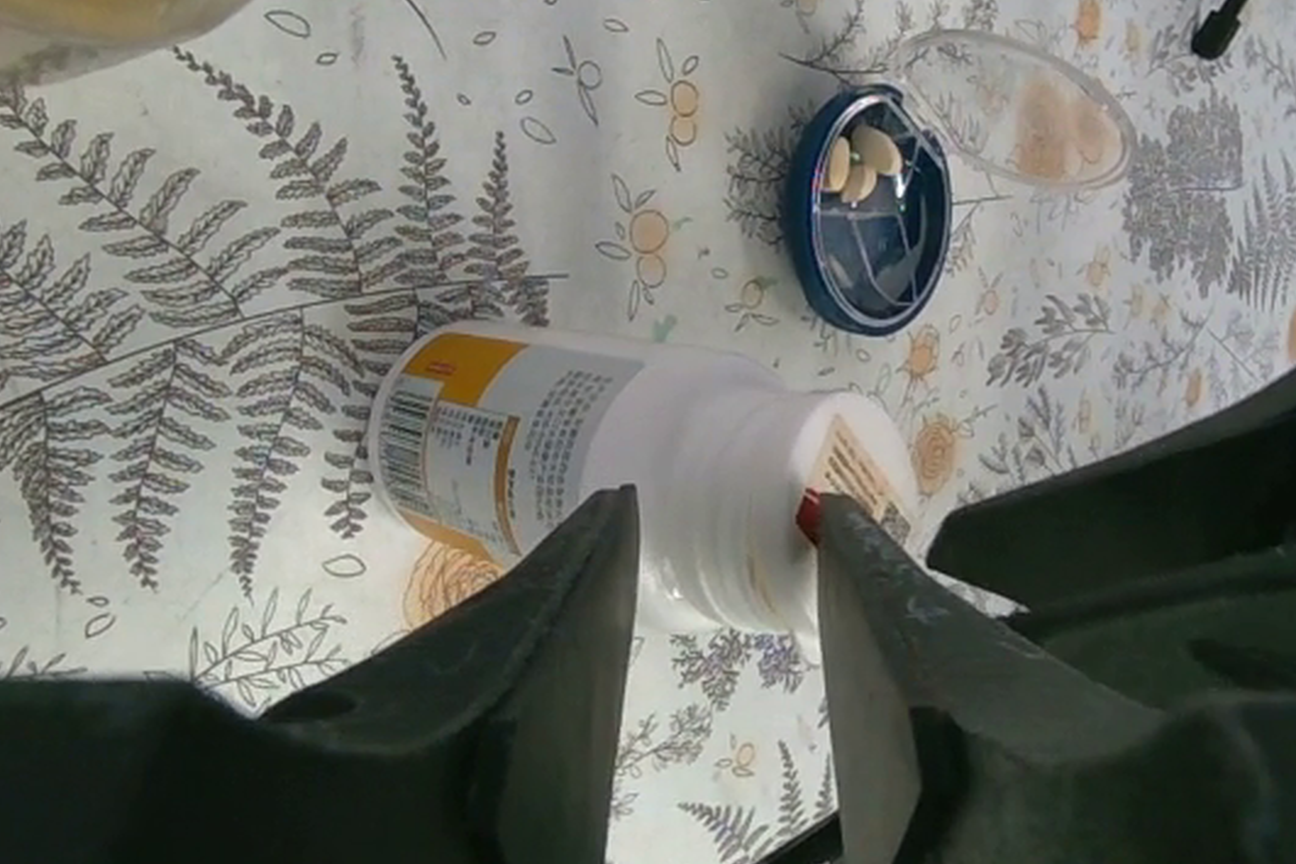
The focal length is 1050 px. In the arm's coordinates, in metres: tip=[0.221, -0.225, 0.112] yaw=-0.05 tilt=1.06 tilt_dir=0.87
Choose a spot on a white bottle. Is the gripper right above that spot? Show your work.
White bottle: pixel (528, 416)
Spot straight below the gripper: (699, 506)
Gap right in the picture ≈ 0.003 m
Gap up in the picture ≈ 0.009 m
Picture right, in the arm's axes = (cos(yaw), sin(yaw)) = (cos(-0.05), sin(-0.05)) = (0.999, -0.050)
Picture up, in the arm's axes = (-sin(yaw), cos(yaw)) = (0.050, 0.999)
Move = gap right × picture right + gap up × picture up = 0.003 × (0.999, -0.050) + 0.009 × (0.050, 0.999) = (0.003, 0.009) m
Target = tip + move = (0.221, -0.225) + (0.003, 0.009) = (0.224, -0.216) m
Length of the move = √(0.003² + 0.009²) = 0.009 m
Lined up (within 0.02 m)? 0.009 < 0.02, so yes
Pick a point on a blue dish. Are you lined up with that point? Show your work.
Blue dish: pixel (872, 245)
Spot straight below the gripper: (699, 506)
Gap right in the picture ≈ 0.159 m
Gap up in the picture ≈ 0.041 m
Picture right, in the arm's axes = (cos(yaw), sin(yaw)) = (cos(-0.05), sin(-0.05)) = (0.999, -0.050)
Picture up, in the arm's axes = (-sin(yaw), cos(yaw)) = (0.050, 0.999)
Move = gap right × picture right + gap up × picture up = 0.159 × (0.999, -0.050) + 0.041 × (0.050, 0.999) = (0.161, 0.033) m
Target = tip + move = (0.221, -0.225) + (0.161, 0.033) = (0.382, -0.192) m
Length of the move = √(0.161² + 0.033²) = 0.164 m
Lined up (within 0.02 m)? 0.164 ≥ 0.02, so no
